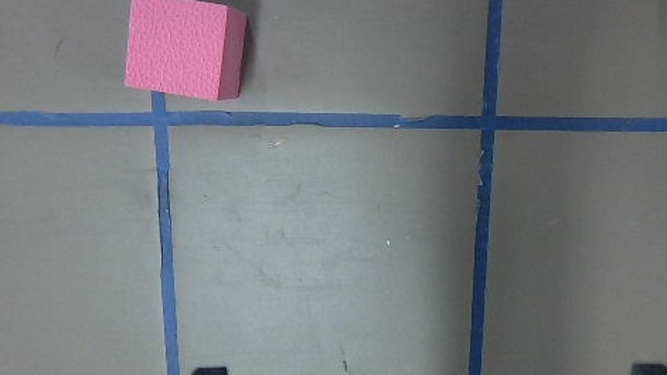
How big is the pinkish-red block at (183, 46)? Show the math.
Real size ≈ 7.3 cm
Edge pixels: (129, 38), (241, 56)
Size in the image = √((241 - 129)² + (56 - 38)²) = 113 px
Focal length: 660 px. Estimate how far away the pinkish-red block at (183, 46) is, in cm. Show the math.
Distance = focal length · real size / size in the image = 660 · 7.3 / 113 = 42.6 cm
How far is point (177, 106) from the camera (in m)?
0.487
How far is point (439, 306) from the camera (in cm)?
51.9
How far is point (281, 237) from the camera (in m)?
0.509
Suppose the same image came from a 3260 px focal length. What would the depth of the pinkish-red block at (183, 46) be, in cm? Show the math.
Distance = focal length · real size / size in the image = 3260 · 7.3 / 113 = 210.6 cm
